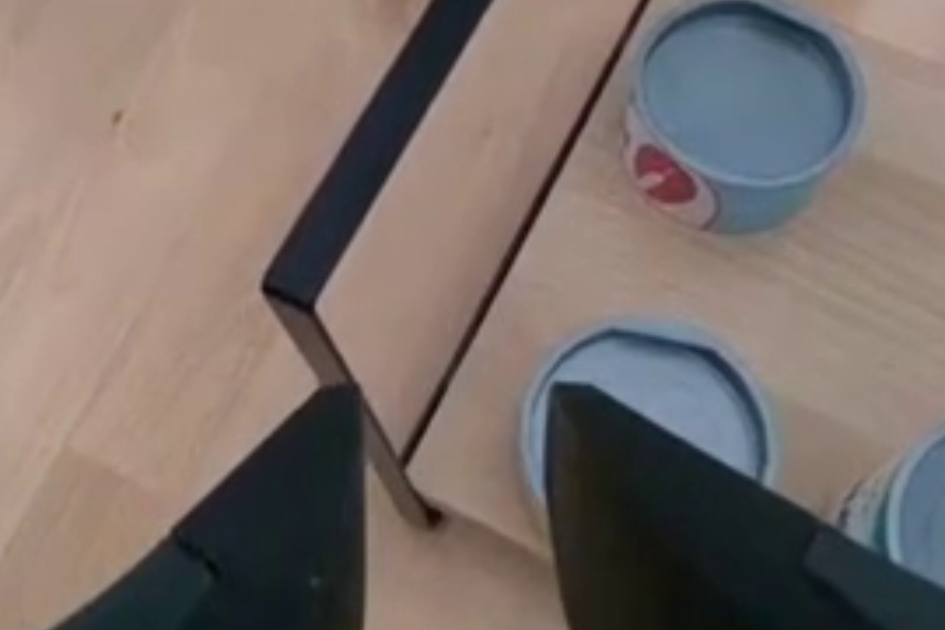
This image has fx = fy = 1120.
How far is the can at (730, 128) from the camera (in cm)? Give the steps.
Actual size ≈ 7.0 cm
Edge pixels: (684, 222), (792, 6)
Apparent size = √((792 - 684)² + (222 - 6)²) = 241 px
Distance from the camera = focal length × actual size / apparent size = 1120 × 7.0 / 241 = 32.5 cm
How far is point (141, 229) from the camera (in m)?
0.392
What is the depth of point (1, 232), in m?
0.394
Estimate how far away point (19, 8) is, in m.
0.429
